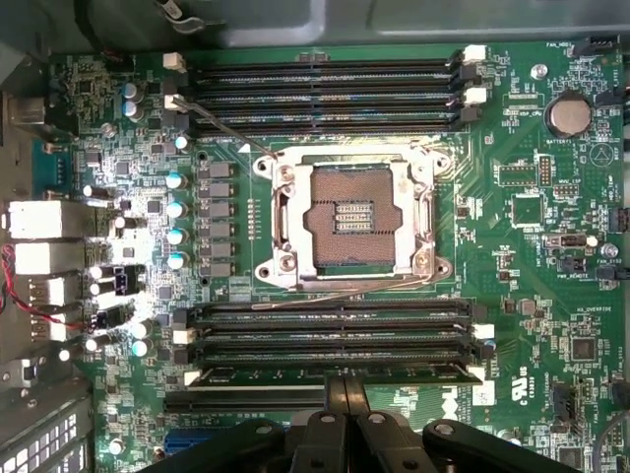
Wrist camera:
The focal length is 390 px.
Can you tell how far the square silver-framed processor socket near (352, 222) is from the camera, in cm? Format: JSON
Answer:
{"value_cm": 20.5}
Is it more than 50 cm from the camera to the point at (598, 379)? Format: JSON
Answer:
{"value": false}
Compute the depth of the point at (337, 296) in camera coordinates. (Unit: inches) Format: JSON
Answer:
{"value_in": 8.1}
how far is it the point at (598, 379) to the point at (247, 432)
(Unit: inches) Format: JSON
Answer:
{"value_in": 7.9}
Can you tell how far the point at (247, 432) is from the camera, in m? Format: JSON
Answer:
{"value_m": 0.096}
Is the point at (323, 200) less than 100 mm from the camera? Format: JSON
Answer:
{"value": false}
